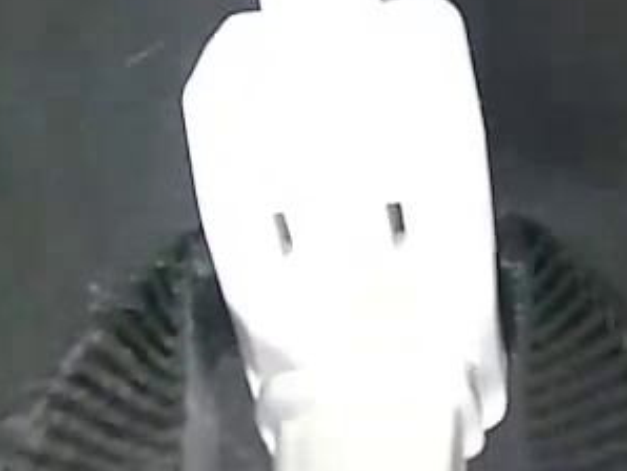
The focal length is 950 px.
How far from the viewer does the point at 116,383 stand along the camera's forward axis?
10.1 centimetres

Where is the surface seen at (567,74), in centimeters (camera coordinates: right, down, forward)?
(3.8, -2.4, 14.0)

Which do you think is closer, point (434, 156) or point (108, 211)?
point (434, 156)

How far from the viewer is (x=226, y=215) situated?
111 mm

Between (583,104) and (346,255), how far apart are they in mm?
54

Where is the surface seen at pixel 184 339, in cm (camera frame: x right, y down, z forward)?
(-1.4, 1.1, 10.8)

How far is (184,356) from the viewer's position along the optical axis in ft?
0.348

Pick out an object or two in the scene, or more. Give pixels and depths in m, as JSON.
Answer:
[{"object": "white socket", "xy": [344, 120], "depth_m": 0.105}]

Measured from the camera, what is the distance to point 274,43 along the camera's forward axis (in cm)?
10.4

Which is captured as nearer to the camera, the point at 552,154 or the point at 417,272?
the point at 417,272

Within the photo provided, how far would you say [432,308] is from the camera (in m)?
0.112

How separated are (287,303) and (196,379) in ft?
0.047

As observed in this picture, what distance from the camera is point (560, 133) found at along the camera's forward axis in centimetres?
14.5

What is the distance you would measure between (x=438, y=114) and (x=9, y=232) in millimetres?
84

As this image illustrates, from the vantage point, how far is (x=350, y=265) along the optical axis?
11.1cm

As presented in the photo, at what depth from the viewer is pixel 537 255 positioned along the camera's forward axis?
0.118 meters
